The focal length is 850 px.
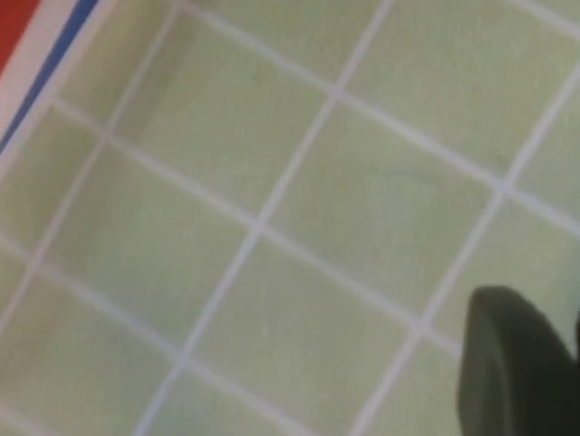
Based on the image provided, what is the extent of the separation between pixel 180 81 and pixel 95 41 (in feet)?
0.084

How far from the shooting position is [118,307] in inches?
9.03

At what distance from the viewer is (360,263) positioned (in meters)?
0.222

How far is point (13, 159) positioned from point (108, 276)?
4.1 cm

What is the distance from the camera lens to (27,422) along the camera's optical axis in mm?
234

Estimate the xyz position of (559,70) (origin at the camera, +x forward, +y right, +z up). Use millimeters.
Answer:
(214, 65, 36)

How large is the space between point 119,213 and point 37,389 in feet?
0.177

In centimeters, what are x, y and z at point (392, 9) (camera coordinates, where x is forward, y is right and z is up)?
(21.7, 2.6, 5.3)

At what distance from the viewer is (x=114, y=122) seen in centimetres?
22.6

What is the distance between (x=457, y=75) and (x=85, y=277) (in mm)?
110

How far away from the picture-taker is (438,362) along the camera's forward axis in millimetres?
222

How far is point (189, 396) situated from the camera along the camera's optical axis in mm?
229

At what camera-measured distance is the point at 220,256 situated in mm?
226

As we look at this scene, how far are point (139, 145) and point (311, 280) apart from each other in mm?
58

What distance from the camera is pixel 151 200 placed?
0.226 m

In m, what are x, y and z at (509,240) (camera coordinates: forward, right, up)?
(0.219, 0.054, -0.005)

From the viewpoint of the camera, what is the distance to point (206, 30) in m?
0.222

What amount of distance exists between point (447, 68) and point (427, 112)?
1.2 centimetres
